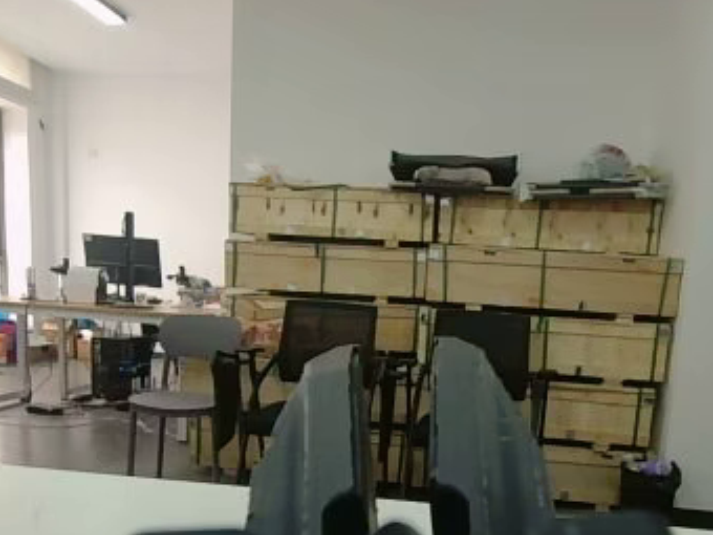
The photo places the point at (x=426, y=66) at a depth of 3.3 m.
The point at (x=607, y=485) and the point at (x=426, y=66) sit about 2.2 m from each other.
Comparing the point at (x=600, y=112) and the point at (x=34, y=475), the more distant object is the point at (x=600, y=112).
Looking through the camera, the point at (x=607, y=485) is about 2.5 m away.
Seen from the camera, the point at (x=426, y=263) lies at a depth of 3.0 m.
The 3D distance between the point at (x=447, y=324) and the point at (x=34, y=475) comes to 2.2 m.
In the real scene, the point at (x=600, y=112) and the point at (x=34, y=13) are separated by 3.8 m, point to point.
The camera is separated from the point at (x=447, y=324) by 2.7 m.
